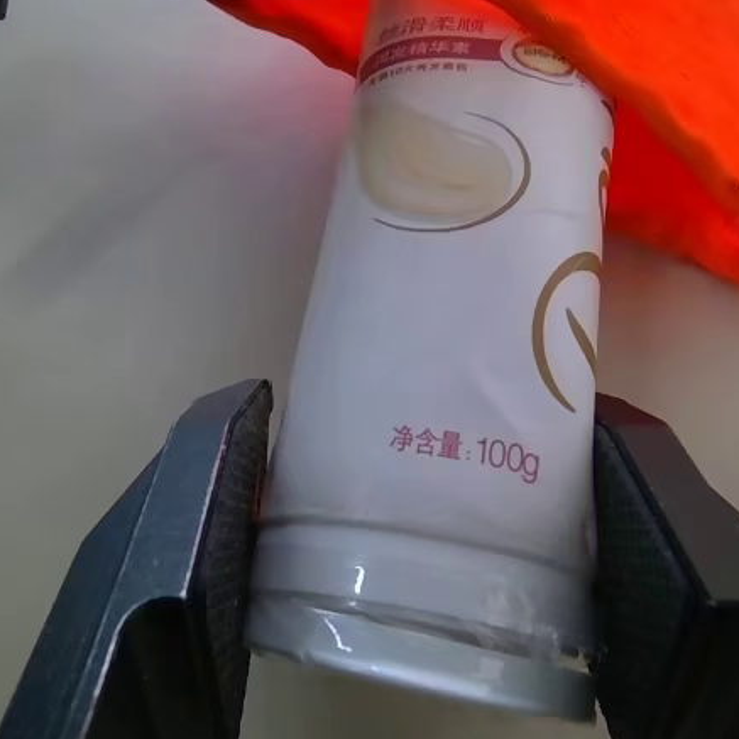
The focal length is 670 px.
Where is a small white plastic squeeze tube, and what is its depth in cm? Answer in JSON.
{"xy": [426, 555], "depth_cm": 6.9}
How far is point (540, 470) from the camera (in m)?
0.07
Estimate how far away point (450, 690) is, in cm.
6.4
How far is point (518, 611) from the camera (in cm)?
6.8
